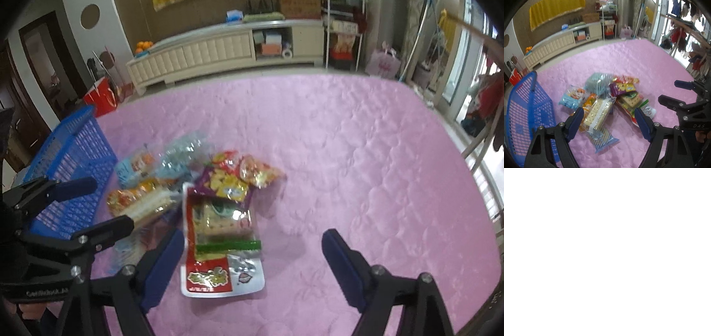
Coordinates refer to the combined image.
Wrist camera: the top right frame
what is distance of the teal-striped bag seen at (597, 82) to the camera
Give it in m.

0.206 metres.

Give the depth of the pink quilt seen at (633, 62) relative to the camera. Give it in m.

0.333 metres.

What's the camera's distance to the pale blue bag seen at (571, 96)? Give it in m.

0.198 metres.

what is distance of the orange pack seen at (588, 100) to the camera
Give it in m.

0.207 metres.

